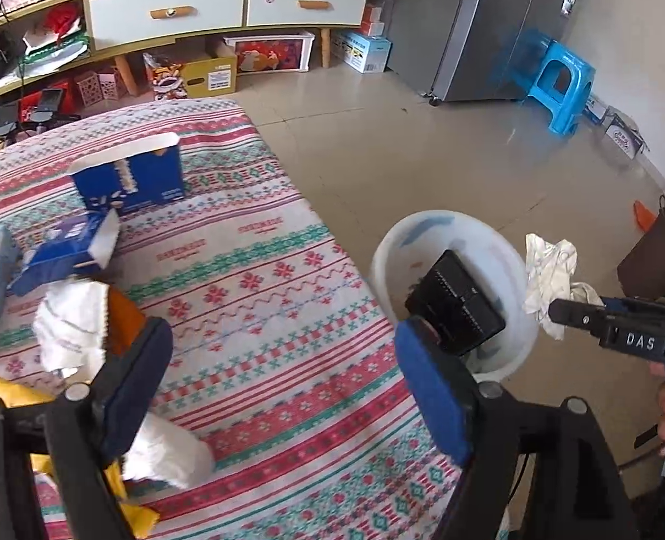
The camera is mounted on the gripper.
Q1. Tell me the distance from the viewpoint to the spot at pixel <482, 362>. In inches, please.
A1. About 14.2 inches

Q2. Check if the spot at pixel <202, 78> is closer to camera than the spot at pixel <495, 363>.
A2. No

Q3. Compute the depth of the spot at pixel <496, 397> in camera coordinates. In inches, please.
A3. About 3.0 inches

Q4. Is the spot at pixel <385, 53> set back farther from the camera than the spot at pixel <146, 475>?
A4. Yes

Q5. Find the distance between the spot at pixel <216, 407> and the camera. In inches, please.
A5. About 7.5 inches

